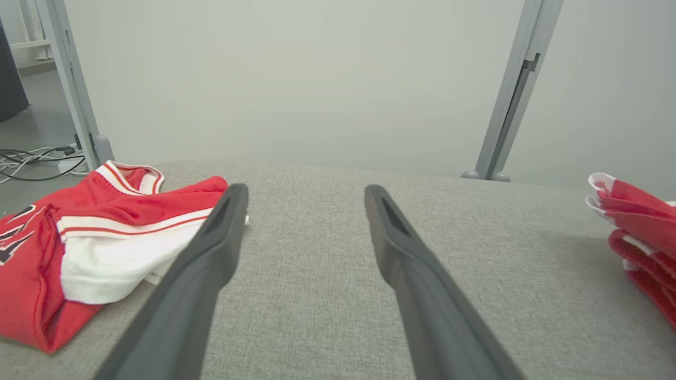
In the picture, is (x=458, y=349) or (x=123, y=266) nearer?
(x=458, y=349)

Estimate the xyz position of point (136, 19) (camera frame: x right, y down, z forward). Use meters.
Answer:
(-0.440, -0.374, 0.607)

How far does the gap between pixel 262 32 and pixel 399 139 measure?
376 millimetres

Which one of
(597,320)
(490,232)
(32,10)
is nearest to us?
(597,320)

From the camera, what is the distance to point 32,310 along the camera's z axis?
17.3 centimetres

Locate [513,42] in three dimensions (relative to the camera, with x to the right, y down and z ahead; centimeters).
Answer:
(33.2, -28.1, 58.0)

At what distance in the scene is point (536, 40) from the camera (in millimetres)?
581

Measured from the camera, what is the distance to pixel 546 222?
336mm

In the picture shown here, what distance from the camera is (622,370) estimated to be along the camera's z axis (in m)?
0.20

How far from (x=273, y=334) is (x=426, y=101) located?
0.57 meters

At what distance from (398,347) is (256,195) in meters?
0.22

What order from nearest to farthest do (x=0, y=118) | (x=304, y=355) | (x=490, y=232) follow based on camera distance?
1. (x=304, y=355)
2. (x=490, y=232)
3. (x=0, y=118)

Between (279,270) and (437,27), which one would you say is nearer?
(279,270)

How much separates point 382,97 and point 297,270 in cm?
49.6

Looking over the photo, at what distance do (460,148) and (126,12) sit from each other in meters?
0.79

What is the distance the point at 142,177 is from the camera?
1.154 feet

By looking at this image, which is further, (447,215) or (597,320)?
(447,215)

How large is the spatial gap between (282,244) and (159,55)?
0.62 metres

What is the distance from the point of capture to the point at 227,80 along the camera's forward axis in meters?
0.66

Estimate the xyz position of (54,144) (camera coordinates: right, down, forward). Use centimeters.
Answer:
(-121.3, -19.4, 118.3)

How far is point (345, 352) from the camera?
0.20 metres

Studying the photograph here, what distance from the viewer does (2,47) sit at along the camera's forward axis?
1.26 m

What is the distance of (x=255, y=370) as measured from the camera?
187 mm
